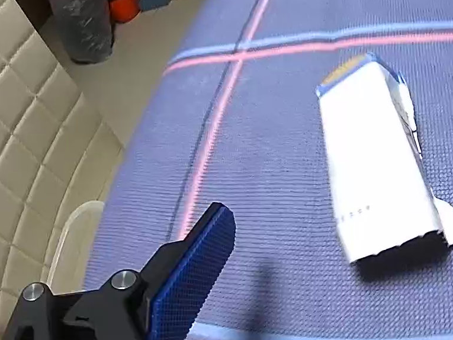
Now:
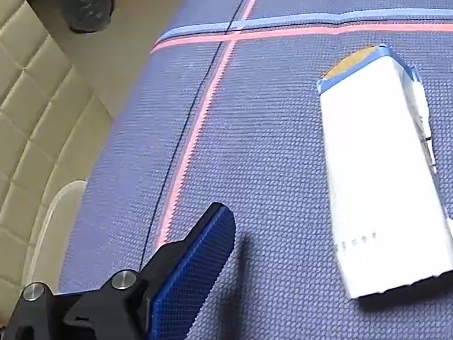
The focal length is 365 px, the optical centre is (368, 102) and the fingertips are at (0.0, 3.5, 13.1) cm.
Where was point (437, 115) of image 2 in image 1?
[422, 112]
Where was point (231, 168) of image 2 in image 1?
[244, 168]
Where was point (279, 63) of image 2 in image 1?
[283, 76]
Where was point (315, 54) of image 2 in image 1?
[314, 67]
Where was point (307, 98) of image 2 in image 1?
[309, 105]
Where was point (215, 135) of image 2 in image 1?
[228, 141]
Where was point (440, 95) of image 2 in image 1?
[425, 95]
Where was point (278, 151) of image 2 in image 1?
[285, 151]
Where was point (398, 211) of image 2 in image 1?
[386, 186]
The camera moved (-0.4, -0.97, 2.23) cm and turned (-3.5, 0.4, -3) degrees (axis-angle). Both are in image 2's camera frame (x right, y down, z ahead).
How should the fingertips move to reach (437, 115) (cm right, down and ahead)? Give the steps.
Match in image 1: (422, 112)
Lens distortion: small
Without the rotation = (422, 112) rotated by (3.5, -0.4, 3) degrees = (419, 92)
Shift in y = 92 − 115 = -23 px
Pixels from centre = 92 − 102 = -10 px
Depth = (focal length × move down − pixels from centre × move ahead) ÷ shift = (365 × (-0.97) − (-10) × 2.23) ÷ (-23) = (-354.05 − (-22.3)) ÷ (-23) = -331.75 ÷ (-23) = 14.4 cm
Right of the camera = (x − centre x) × depth ÷ focal length = (437 − 368) × 14.4 ÷ 365 = 2.7 cm
Down from the camera = (y − centre y) × depth ÷ focal length = (115 − 102) × 14.4 ÷ 365 = 0.5 cm
From the fingertips = (right, down, depth) − fingertips = (2.7, 0.5, 14.4) − (0.0, 3.5, 13.1) = (2.7, -3.0, 1.3) cm
Between the fingers? no
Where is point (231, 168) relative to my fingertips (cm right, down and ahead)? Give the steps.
Match in image 1: (244, 168)
Lens distortion: significant, but it mostly cancels in the depth
Without the rotation = (244, 168) rotated by (3.5, -0.4, 3) degrees = (240, 139)
Shift in y = 139 − 168 = -29 px
Pixels from centre = 139 − 102 = 37 px
Depth = (focal length × move down − pixels from centre × move ahead) ÷ shift = (365 × (-0.97) − 37 × 2.23) ÷ (-29) = (-354.05 − 82.51) ÷ (-29) = -436.56 ÷ (-29) = 15.1 cm
Right of the camera ≈ -6.0 cm
Down from the camera ≈ 2.9 cm
From the fingertips = (right, down, depth) − fingertips = (-6.0, 2.9, 15.1) − (0.0, 3.5, 13.1) = (-6.0, -0.6, 2.0) cm
Between the fingers? no
